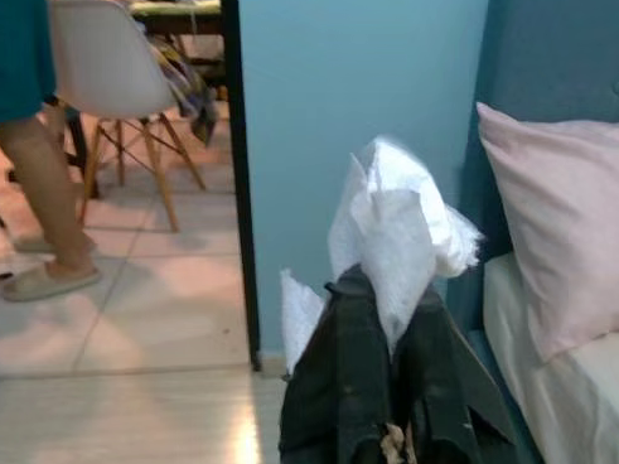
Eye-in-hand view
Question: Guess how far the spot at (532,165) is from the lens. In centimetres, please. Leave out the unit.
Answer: 74.8

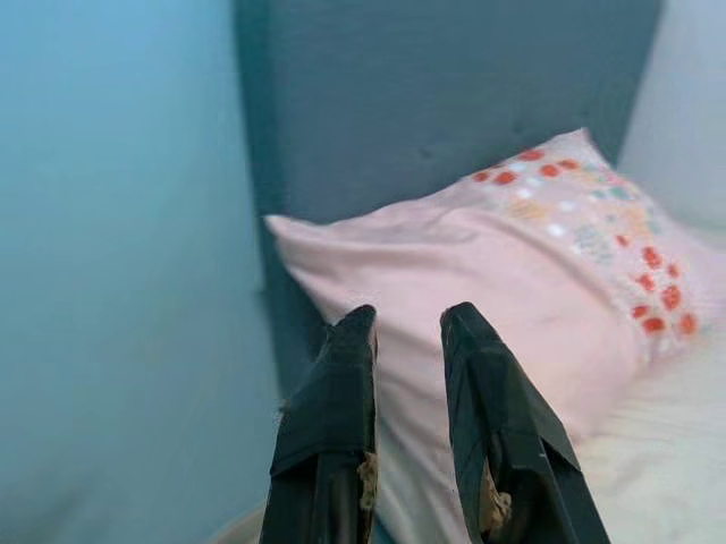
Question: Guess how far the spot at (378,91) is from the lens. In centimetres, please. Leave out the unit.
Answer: 52.6

